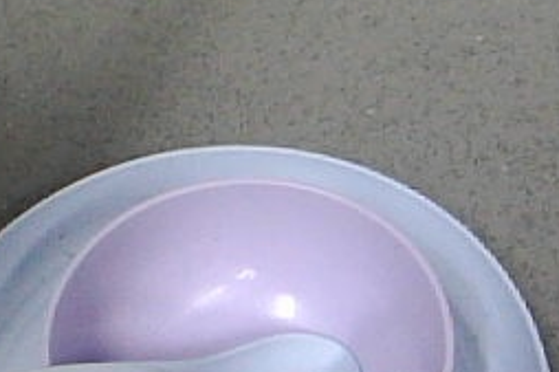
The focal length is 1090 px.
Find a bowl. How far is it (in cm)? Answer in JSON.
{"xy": [212, 267], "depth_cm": 41.0}
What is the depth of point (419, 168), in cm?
48.8
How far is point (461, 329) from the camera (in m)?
0.407
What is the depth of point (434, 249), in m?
0.426
